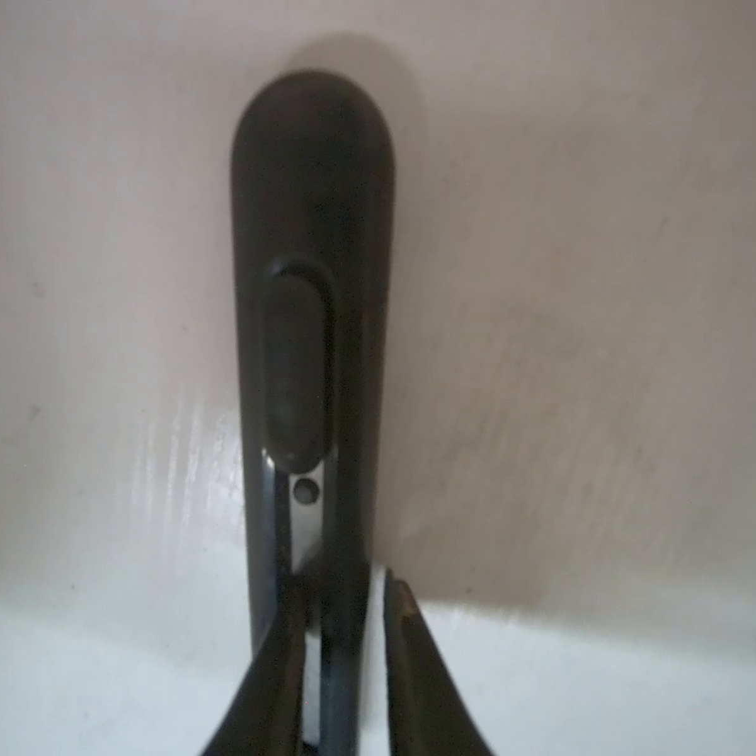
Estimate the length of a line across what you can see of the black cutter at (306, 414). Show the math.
Physical size ≈ 2.6 cm
Endpoints: (241, 412), (378, 418)
Apparent size = √((378 − 241)² + (418 − 412)²) = 137 px
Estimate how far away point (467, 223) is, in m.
0.075
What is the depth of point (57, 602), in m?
0.114
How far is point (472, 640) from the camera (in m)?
0.101
